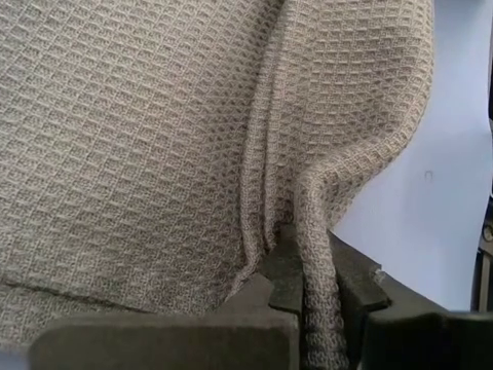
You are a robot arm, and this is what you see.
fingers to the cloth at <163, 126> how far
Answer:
About 0.057 m straight-line.
